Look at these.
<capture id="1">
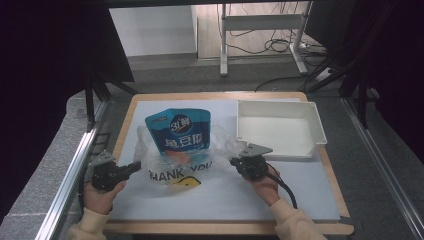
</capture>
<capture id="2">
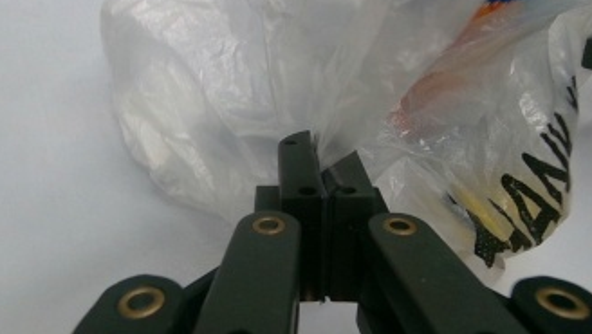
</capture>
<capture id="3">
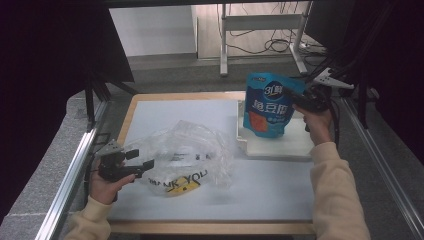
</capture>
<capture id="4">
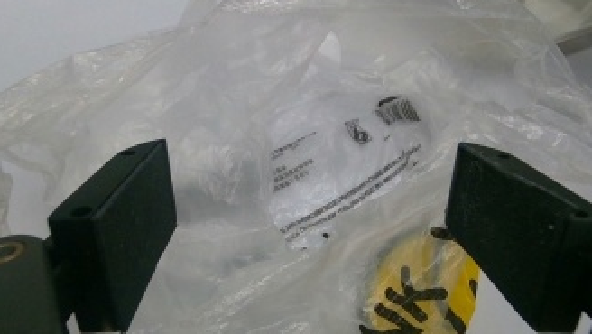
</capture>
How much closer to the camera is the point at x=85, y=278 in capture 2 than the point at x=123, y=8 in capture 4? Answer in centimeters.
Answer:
16.1
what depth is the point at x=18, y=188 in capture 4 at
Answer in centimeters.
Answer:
20.8
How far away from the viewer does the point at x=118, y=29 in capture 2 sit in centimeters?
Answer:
22.4
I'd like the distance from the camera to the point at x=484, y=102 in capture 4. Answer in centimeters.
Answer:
34.7
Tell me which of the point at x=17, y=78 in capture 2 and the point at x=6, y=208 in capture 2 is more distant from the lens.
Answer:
point at x=17, y=78 in capture 2
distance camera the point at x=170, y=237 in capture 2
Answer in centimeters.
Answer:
18.1
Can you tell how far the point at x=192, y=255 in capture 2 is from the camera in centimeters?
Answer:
17.8
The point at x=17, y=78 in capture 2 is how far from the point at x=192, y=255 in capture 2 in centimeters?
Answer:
14.3
